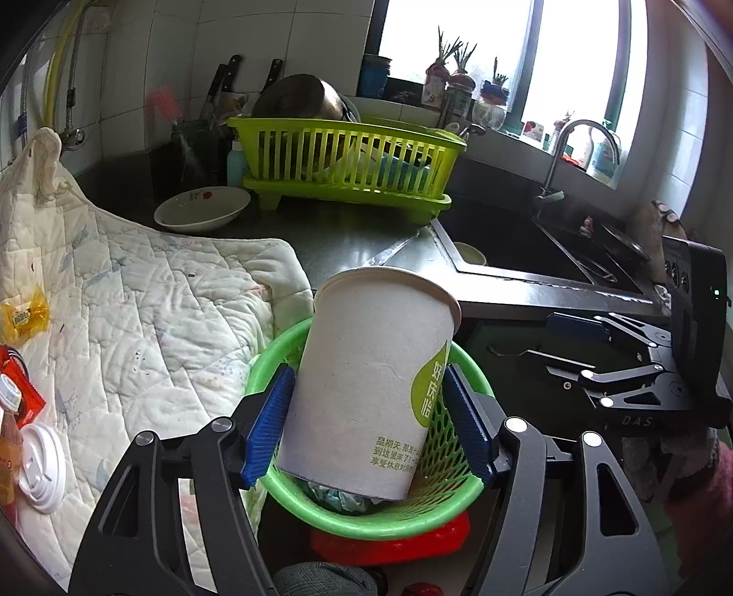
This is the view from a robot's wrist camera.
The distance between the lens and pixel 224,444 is 6.4 cm.
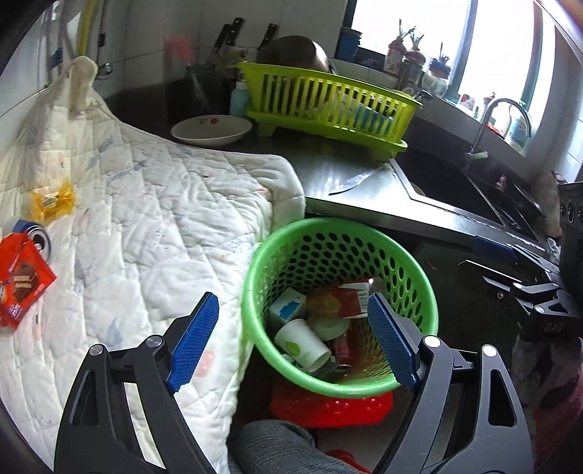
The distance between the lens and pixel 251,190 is 30.6 cm.
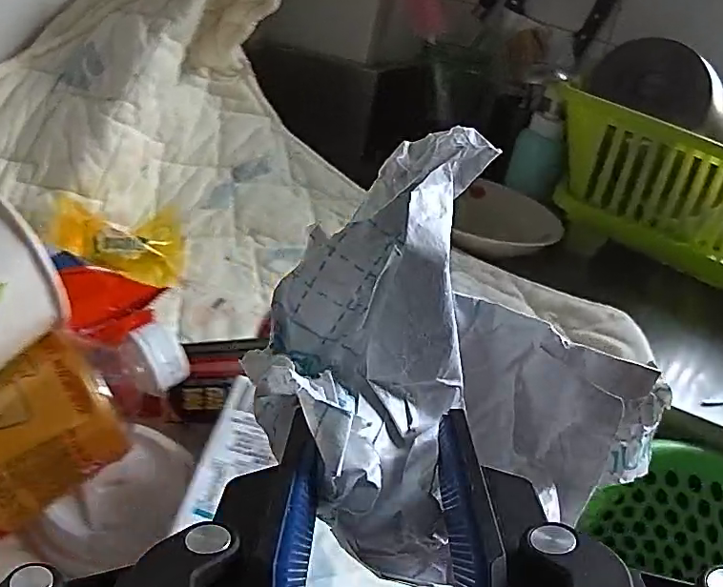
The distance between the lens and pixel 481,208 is 66.6 cm.
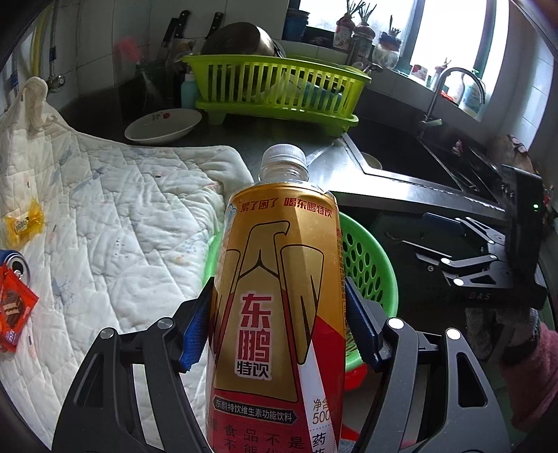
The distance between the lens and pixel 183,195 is 27.2 cm.
